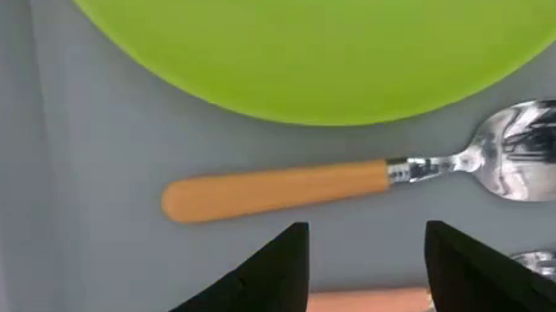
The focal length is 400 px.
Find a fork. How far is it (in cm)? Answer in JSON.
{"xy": [340, 310], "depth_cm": 16.9}
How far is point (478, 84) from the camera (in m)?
0.15
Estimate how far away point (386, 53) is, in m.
0.16
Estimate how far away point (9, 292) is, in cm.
16.4
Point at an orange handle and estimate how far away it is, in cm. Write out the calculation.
Location: (206, 198)
Endpoints: (162, 203), (388, 181)
Span in the image = sqrt((388 - 162)^2 + (203 - 181)^2) = 227 px
True span ≈ 9.5 cm
Distance from the camera = focal length * true span / span in the image = 400 * 9.5 / 227 = 16.7 cm
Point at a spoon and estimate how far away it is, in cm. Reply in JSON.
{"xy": [552, 148], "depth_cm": 16.5}
